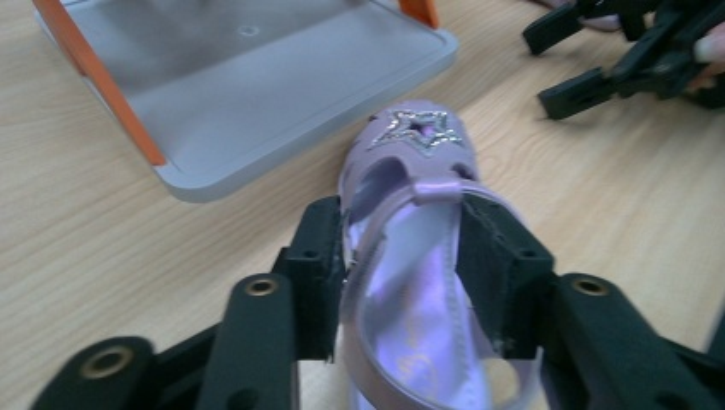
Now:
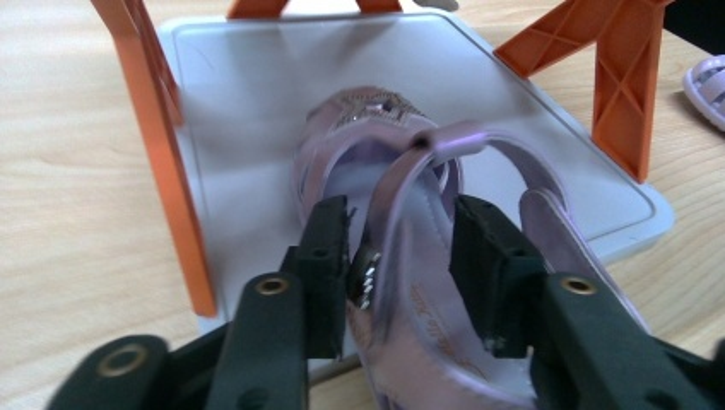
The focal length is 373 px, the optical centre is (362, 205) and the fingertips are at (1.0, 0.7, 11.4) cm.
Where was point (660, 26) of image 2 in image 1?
out of view
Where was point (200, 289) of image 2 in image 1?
[147, 145]
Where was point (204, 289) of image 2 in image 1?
[150, 147]
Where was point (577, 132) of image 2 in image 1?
[390, 9]
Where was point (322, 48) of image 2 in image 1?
out of view
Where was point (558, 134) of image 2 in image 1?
[377, 14]
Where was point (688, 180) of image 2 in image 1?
[473, 23]
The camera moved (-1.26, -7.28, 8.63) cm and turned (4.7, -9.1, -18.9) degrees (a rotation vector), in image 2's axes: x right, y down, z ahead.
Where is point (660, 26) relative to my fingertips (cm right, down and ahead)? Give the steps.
In image 1: out of view, so can't triangulate
Depth by eye ≈ 18.7 cm
Right of the camera ≈ 15.1 cm
Down from the camera ≈ -9.1 cm
Offset = (right, down, depth) − fingertips = (15.1, -9.1, 18.7) − (1.0, 0.7, 11.4) = (14.1, -9.8, 7.3) cm
Between the fingers? no
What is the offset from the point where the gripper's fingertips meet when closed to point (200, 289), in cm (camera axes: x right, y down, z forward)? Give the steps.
In image 1: (147, 145)
Lens distortion: small
Corrected for the turn = (147, 145) rotated by (-4.7, 9.1, 18.9) degrees = (244, 127)
Disparity in y = 127 − 289 = -162 px
Pixels from centre = 127 − 205 = -78 px
Depth = (focal length × move down − pixels from centre × move ahead) / disparity = (373 × (-7.28) − (-78) × 8.63) / (-162) = (-2715.44 − (-673.14)) / (-162) = -2042.3 / (-162) = 12.6 cm
Right of the camera = (x − centre x) × depth / focal length = (200 − 362) × 12.6 / 373 = -5.5 cm
Down from the camera = (y − centre y) × depth / focal length = (289 − 205) × 12.6 / 373 = 2.8 cm
Offset = (right, down, depth) − fingertips = (-5.5, 2.8, 12.6) − (1.0, 0.7, 11.4) = (-6.5, 2.1, 1.2) cm
Between the fingers? no
